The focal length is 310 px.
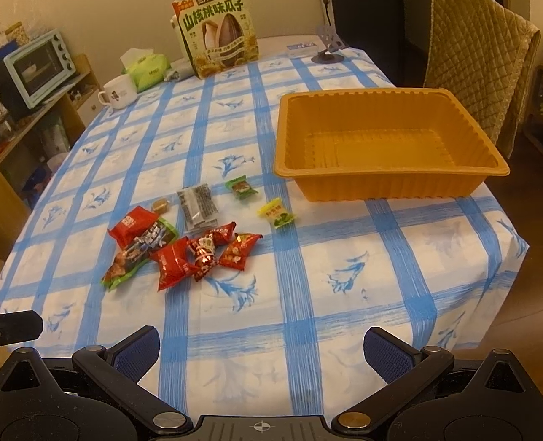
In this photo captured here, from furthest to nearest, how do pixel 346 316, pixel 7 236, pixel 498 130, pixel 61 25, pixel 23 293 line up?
1. pixel 61 25
2. pixel 7 236
3. pixel 498 130
4. pixel 23 293
5. pixel 346 316

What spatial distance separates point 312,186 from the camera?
360 mm

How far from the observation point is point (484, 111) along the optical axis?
74.5 cm

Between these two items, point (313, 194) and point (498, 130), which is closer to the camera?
point (313, 194)

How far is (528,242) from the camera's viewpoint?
108.8 centimetres

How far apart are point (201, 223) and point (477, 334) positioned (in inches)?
15.47

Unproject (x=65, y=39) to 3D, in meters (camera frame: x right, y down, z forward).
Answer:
(-1.064, -0.997, 1.202)

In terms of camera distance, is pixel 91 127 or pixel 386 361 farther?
pixel 91 127

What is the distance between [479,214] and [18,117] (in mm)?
1596

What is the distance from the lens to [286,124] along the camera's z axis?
1.320ft

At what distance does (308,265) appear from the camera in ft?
1.056

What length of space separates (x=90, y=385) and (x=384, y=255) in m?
0.300

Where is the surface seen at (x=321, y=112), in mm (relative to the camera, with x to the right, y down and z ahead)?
(78, -171, 473)

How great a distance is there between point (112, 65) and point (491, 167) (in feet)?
5.664

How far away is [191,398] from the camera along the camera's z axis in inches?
9.55

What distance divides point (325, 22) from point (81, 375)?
5.271 feet

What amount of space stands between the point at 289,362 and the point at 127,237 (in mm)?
257

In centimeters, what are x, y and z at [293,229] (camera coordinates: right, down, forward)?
(2.5, 1.0, 36.1)

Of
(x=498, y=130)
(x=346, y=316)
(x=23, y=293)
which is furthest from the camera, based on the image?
(x=498, y=130)

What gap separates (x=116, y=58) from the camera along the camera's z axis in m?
1.370

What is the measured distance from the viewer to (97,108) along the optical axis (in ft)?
4.721

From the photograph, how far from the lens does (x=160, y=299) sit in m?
0.324

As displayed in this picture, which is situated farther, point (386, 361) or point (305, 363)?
point (305, 363)
